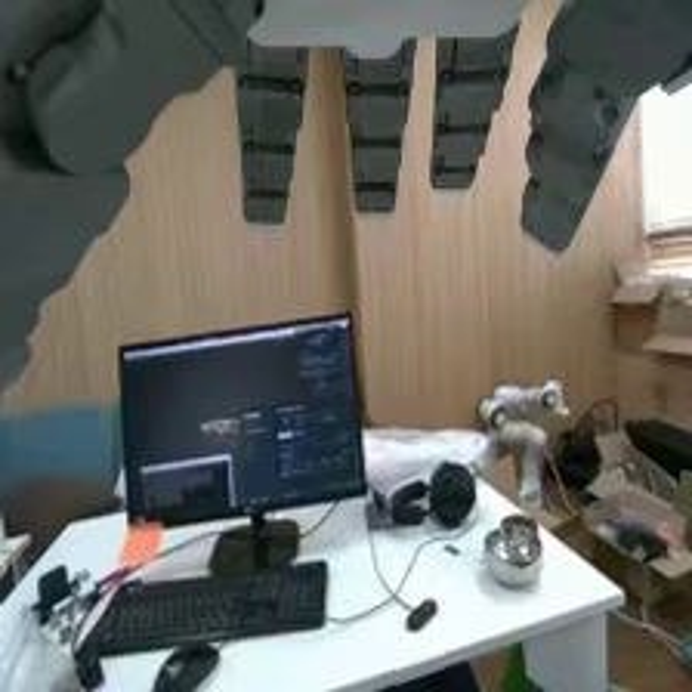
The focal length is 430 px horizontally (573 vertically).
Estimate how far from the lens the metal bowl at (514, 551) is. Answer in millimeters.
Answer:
813 mm
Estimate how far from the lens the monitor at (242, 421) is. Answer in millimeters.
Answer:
975 mm
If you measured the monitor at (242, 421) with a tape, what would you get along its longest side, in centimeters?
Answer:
53 cm
